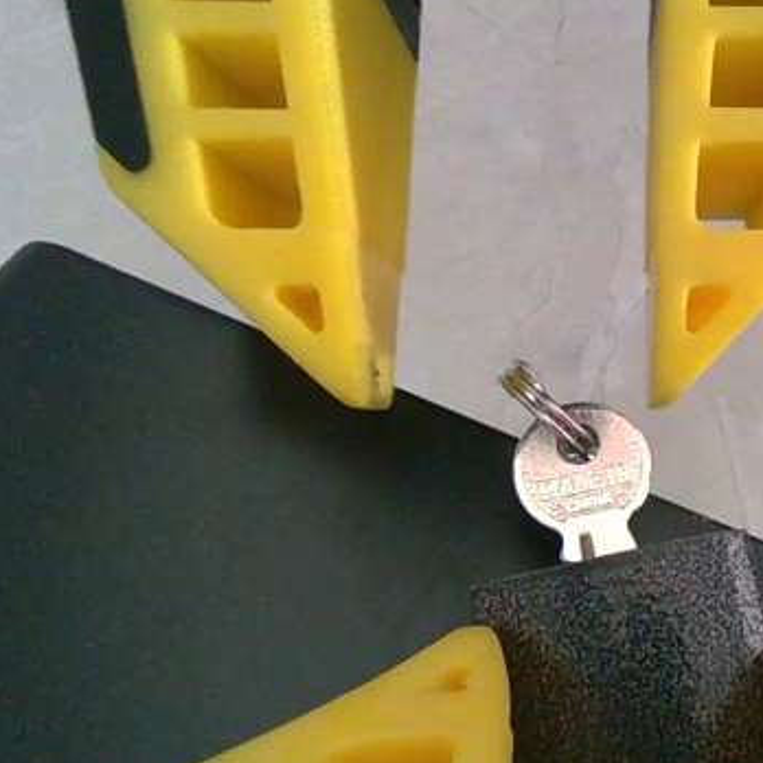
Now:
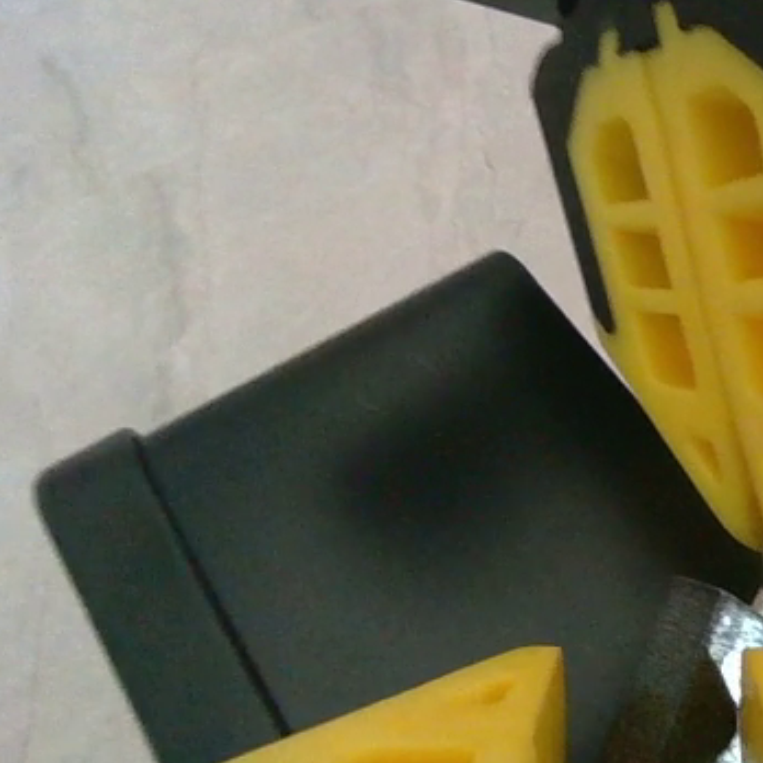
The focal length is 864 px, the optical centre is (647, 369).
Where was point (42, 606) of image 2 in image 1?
out of view
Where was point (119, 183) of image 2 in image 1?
out of view
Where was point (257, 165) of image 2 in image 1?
[7, 183]
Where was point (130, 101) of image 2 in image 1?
out of view
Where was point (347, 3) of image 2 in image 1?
out of view
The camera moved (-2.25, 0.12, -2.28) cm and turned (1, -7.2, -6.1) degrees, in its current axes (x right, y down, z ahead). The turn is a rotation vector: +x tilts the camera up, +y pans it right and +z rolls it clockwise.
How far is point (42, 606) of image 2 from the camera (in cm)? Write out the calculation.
In image 1: out of view, so can't triangulate
Estimated depth ≈ 28.7 cm
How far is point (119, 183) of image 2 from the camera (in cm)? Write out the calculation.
In image 1: out of view, so can't triangulate
Estimated depth ≈ 37.5 cm
